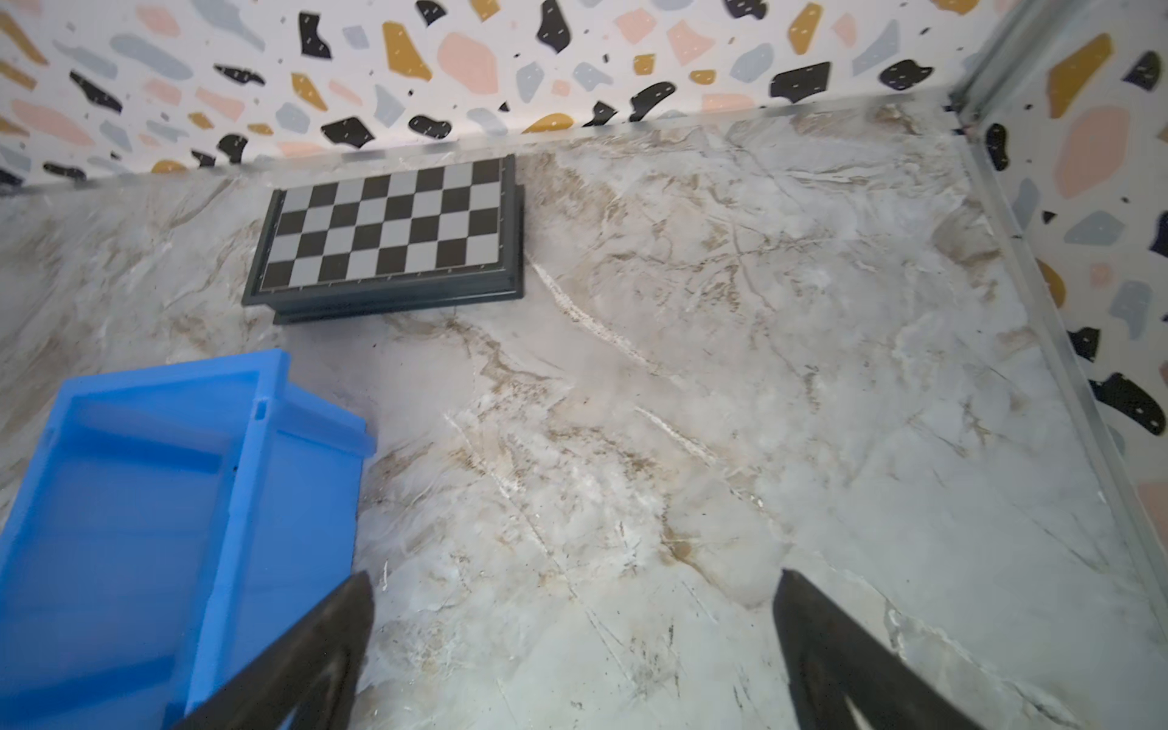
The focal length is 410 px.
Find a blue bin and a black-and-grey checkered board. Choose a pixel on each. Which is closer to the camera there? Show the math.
Blue bin: at (176, 541), depth ~ 30.5 cm
Black-and-grey checkered board: at (415, 221), depth ~ 37.0 cm
Comparison: 30.5 < 37.0
Closer: blue bin
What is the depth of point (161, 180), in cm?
50.0
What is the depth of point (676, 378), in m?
0.327
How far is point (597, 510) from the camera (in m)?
0.299
